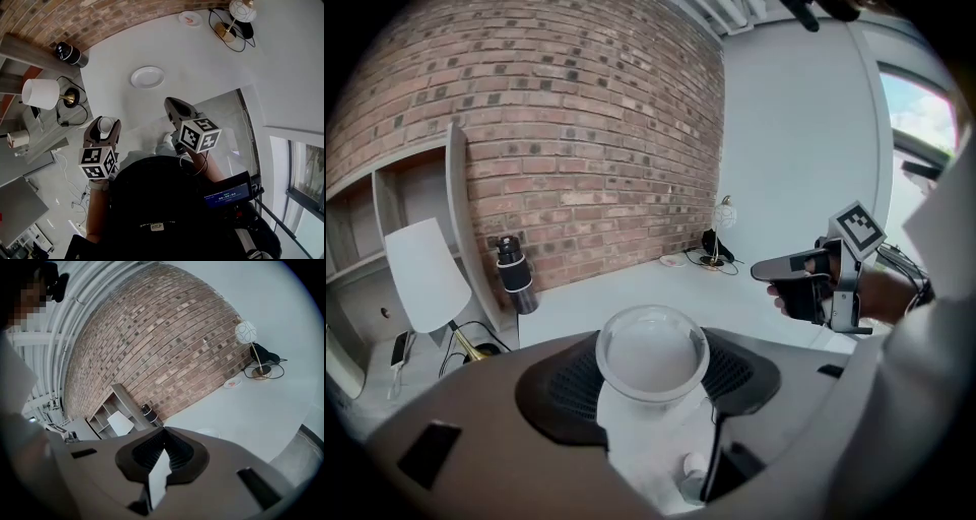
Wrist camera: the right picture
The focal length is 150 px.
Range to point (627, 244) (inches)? 28.9
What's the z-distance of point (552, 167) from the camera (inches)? 16.4
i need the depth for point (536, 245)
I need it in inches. 18.6
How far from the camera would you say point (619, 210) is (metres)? 0.641
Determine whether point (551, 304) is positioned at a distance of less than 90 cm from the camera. yep
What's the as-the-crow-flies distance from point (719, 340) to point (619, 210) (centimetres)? 64.6
